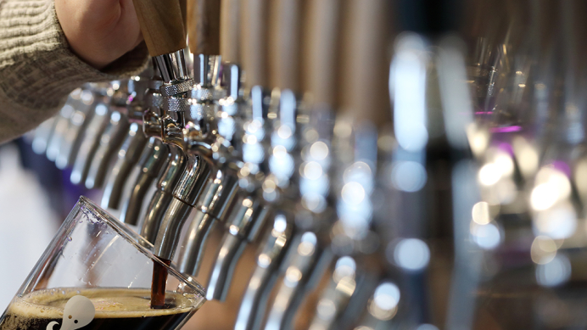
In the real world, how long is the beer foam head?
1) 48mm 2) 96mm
2

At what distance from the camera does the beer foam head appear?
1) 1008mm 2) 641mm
2

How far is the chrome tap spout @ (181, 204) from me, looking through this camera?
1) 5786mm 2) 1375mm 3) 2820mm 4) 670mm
4

